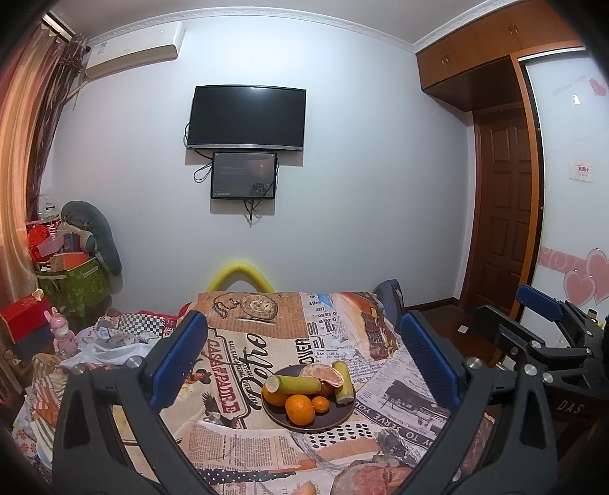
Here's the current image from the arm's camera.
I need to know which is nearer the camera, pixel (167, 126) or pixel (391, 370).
pixel (391, 370)

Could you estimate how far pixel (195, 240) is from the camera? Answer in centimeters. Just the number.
138

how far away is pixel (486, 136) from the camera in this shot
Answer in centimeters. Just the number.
153

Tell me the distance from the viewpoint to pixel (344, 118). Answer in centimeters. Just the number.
146

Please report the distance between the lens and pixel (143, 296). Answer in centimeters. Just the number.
135

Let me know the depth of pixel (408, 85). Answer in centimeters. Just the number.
151

